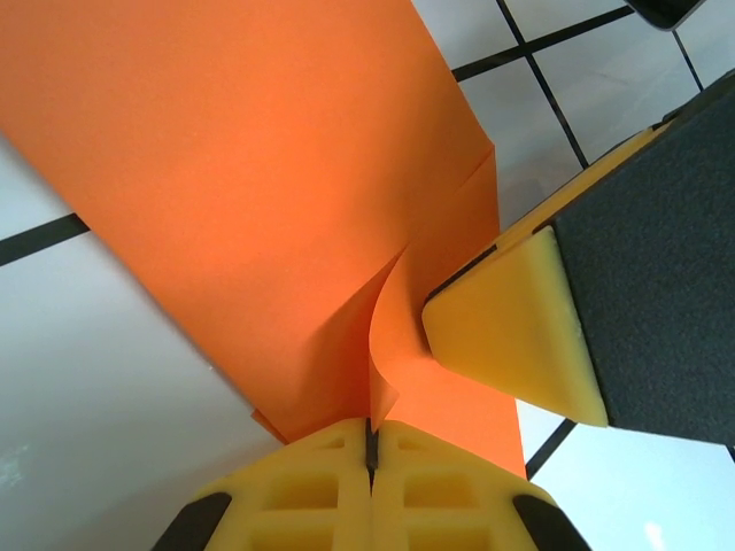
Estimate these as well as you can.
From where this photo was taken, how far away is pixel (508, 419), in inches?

4.6

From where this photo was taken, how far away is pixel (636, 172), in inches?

2.7

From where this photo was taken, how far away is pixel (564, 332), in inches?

3.0

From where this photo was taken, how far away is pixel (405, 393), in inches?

4.0

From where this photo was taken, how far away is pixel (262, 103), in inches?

4.0

